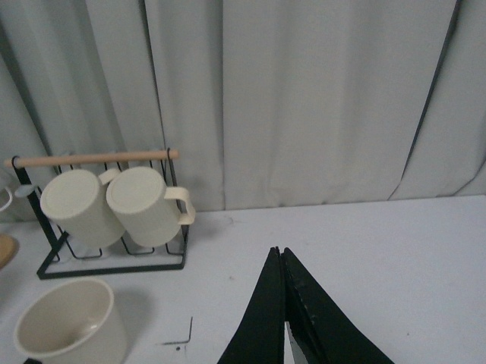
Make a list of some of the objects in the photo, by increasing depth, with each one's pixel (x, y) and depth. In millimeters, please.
1. white mug: [78, 321]; 374 mm
2. white mug: [74, 199]; 378 mm
3. white mug: [140, 197]; 380 mm
4. black metal mug rack: [56, 243]; 506 mm

